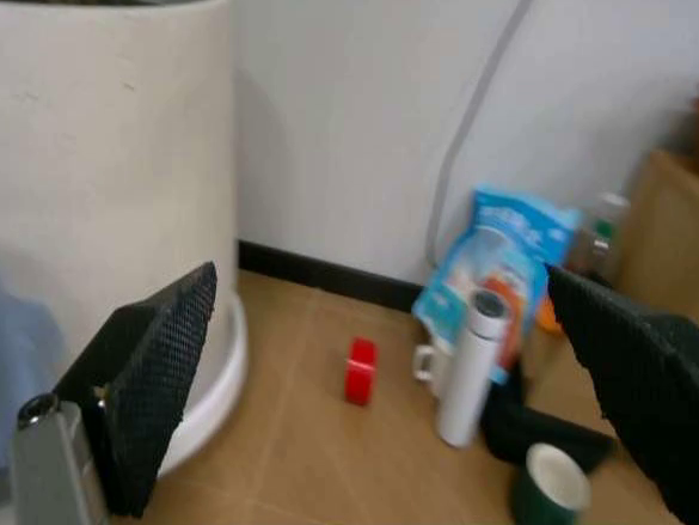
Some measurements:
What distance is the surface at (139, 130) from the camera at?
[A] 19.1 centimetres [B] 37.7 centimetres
[B]
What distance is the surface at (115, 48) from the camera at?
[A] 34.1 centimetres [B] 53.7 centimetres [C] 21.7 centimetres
[A]
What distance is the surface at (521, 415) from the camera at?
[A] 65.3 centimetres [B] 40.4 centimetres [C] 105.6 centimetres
[A]
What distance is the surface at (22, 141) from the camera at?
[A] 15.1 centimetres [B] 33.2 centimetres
[B]
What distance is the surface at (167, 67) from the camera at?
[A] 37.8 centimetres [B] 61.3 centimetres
[A]
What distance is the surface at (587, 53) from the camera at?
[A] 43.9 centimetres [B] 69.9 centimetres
[B]
